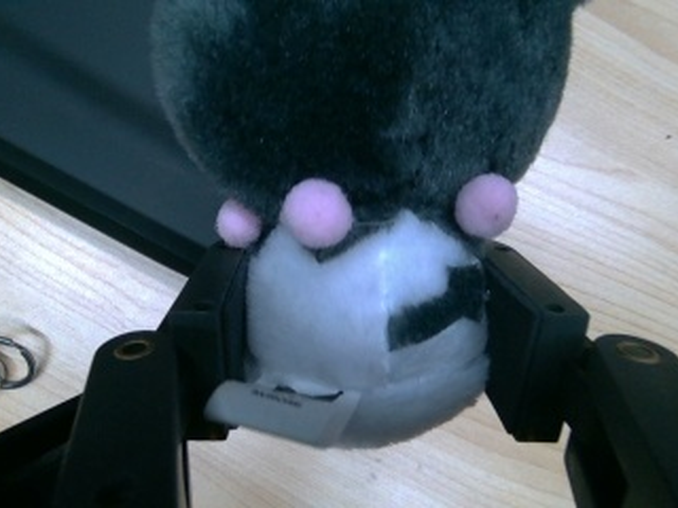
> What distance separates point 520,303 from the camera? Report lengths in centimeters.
Somewhere near 7.8 cm.
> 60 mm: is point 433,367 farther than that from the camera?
yes
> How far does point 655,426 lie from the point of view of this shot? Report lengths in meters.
0.056 m.
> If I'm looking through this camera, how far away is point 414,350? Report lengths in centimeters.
Its depth is about 7.4 cm.
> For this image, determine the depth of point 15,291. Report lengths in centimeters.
20.8 cm, roughly.
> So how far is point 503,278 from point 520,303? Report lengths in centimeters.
Best guess: 0.8 cm.
